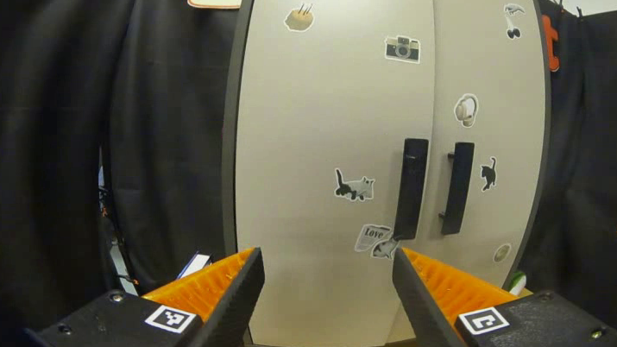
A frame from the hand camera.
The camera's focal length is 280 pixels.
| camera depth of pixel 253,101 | 32 centimetres |
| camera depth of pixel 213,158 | 73 centimetres |
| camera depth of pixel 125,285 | 73 centimetres |
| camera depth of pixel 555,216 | 82 centimetres |
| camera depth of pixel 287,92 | 32 centimetres |
